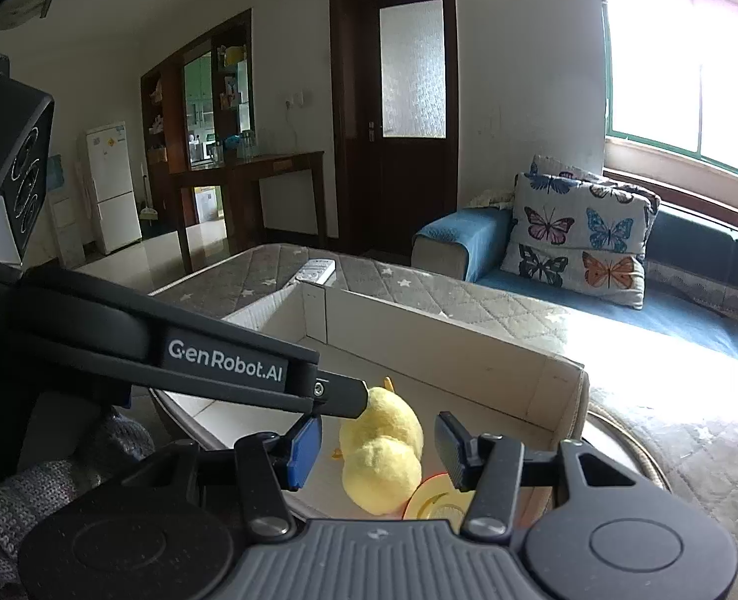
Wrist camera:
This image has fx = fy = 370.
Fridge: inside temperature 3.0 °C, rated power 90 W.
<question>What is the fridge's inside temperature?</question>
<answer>3.0 °C</answer>
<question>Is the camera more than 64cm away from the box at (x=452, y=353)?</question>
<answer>no</answer>
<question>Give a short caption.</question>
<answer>Gripper reaching for a yellow plush toy</answer>
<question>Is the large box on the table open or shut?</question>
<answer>The large box is open at the top.</answer>
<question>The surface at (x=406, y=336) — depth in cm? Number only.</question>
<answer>32.0</answer>
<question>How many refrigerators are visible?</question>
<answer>One refrigerator</answer>
